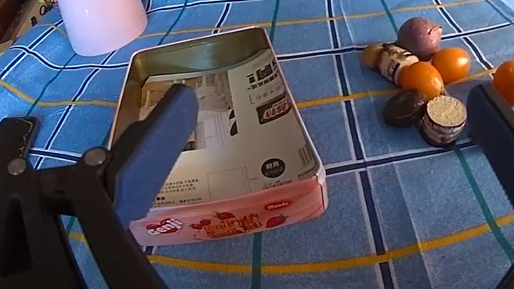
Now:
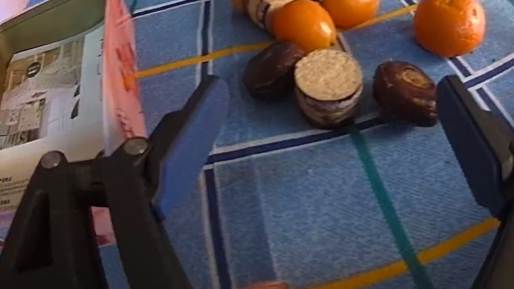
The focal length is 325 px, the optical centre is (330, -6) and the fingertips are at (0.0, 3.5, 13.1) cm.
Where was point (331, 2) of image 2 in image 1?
[439, 64]
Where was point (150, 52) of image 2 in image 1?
[298, 90]
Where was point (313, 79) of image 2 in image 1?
[437, 114]
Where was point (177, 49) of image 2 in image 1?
[322, 90]
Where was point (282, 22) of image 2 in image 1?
[409, 76]
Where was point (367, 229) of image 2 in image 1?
[467, 205]
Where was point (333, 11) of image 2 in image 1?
[441, 71]
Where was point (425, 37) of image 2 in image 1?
[501, 92]
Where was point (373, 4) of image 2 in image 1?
[466, 67]
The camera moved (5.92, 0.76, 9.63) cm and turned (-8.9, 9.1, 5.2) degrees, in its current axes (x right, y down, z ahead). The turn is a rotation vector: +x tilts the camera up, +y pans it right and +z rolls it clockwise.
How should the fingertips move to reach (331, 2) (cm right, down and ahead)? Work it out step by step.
Same point in image 1: (439, 64)
Lens distortion: too large to triangulate
Depth by eye ≈ 21.6 cm
Right of the camera = (x − centre x) × depth / focal length = (331 − 330) × 21.6 / 325 = 0.1 cm
Down from the camera = (y − centre y) × depth / focal length = (2 − (-6)) × 21.6 / 325 = 0.5 cm
Offset = (right, down, depth) − fingertips = (0.1, 0.5, 21.6) − (0.0, 3.5, 13.1) = (0.1, -3.0, 8.5) cm
If I closed now, would that point be between the fingertips? no
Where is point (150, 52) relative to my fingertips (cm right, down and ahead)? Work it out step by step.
Same point in image 1: (298, 90)
Lens distortion: too large to triangulate
Depth by eye ≈ 21.4 cm
Right of the camera ≈ -13.5 cm
Down from the camera ≈ 4.3 cm
Offset = (right, down, depth) − fingertips = (-13.5, 4.3, 21.4) − (0.0, 3.5, 13.1) = (-13.5, 0.8, 8.3) cm
If I closed now, would that point be between the fingertips? no
